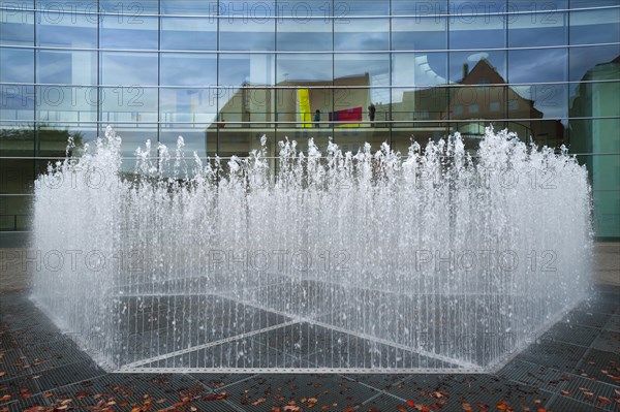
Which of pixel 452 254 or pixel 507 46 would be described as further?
pixel 507 46

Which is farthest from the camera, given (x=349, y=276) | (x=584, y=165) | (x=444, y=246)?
(x=584, y=165)

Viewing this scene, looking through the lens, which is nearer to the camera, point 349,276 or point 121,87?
point 349,276

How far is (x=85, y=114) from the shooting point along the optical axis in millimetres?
15148

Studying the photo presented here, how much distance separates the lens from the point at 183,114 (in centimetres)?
1555

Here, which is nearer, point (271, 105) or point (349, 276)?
point (349, 276)

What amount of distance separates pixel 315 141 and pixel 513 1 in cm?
838

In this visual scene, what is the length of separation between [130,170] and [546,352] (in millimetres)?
14205

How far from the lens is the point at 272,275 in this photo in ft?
34.0

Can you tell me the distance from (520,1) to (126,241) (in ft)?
50.6

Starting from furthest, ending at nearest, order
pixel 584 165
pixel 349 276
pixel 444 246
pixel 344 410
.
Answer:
1. pixel 584 165
2. pixel 444 246
3. pixel 349 276
4. pixel 344 410

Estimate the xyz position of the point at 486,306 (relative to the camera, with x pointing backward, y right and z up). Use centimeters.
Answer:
(-701, 282, -161)

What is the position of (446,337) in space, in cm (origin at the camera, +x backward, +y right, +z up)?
(-541, 169, -162)

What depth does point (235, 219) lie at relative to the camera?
39.4ft

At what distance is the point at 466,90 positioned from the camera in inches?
599

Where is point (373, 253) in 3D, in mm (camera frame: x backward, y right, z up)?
(-8344, 1212, -907)

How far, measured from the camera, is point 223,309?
23.4ft

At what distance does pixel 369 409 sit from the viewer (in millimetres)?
3756

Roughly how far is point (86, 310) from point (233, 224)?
6.07m

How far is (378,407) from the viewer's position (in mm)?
3795

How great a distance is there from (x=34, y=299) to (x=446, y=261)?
26.1ft

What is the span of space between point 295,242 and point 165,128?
744 cm

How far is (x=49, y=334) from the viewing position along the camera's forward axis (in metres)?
5.84
